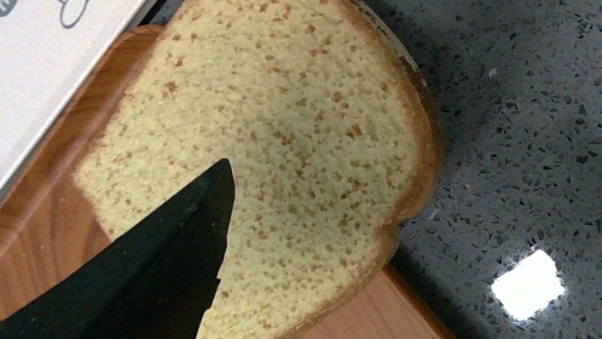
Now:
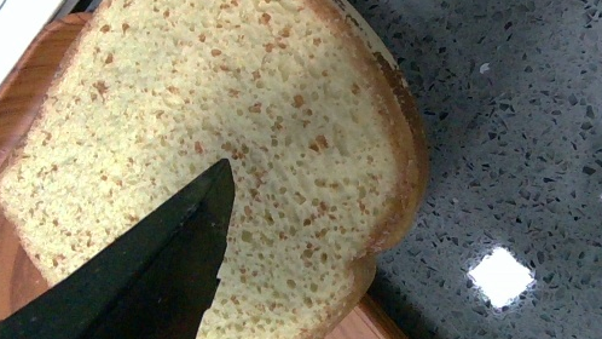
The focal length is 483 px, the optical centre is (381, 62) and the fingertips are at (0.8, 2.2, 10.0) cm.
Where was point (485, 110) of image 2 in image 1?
[493, 108]
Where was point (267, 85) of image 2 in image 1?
[312, 83]
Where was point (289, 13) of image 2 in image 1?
[330, 25]
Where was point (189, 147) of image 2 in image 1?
[245, 136]
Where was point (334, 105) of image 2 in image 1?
[366, 100]
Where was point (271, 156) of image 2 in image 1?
[314, 142]
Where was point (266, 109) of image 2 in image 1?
[311, 103]
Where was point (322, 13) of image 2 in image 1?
[357, 25]
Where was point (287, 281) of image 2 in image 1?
[326, 246]
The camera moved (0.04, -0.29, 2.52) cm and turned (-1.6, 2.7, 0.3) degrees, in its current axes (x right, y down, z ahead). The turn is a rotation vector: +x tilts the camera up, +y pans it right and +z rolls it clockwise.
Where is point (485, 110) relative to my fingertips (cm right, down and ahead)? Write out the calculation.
Match in image 1: (493, 108)
Lens distortion: small
With the camera's turn undone = (493, 108) rotated by (1.6, -2.7, -0.3) degrees = (469, 94)
Shift in x = 469 − 485 = -16 px
Pixels from centre = 469 − 381 = 88 px
Depth = (focal length × move right − pixels from centre × move ahead) / shift = (483 × 0.04 − 88 × 2.52) / (-16) = (19.32 − 221.76) / (-16) = -202.44 / (-16) = 12.7 cm
Right of the camera = (x − centre x) × depth / focal length = (485 − 381) × 12.7 / 483 = 2.7 cm
Down from the camera = (y − centre y) × depth / focal length = (110 − 62) × 12.7 / 483 = 1.3 cm
Offset = (right, down, depth) − fingertips = (2.7, 1.3, 12.7) − (0.8, 2.2, 10.0) = (1.9, -0.9, 2.7) cm
Between the fingers? no
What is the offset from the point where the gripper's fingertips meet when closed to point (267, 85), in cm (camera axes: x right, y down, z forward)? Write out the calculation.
Match in image 1: (312, 83)
Lens distortion: small
With the camera's turn undone = (312, 83) rotated by (1.6, -2.7, -0.3) degrees = (289, 70)
Shift in x = 289 − 267 = 22 px
Pixels from centre = 289 − 381 = -92 px
Depth = (focal length × move right − pixels from centre × move ahead) / shift = (483 × 0.04 − (-92) × 2.52) / 22 = (19.32 − (-231.84)) / 22 = 251.16 / 22 = 11.4 cm
Right of the camera = (x − centre x) × depth / focal length = (267 − 381) × 11.4 / 483 = -2.7 cm
Down from the camera = (y − centre y) × depth / focal length = (85 − 62) × 11.4 / 483 = 0.5 cm
Offset = (right, down, depth) − fingertips = (-2.7, 0.5, 11.4) − (0.8, 2.2, 10.0) = (-3.5, -1.7, 1.4) cm
Between the fingers? no
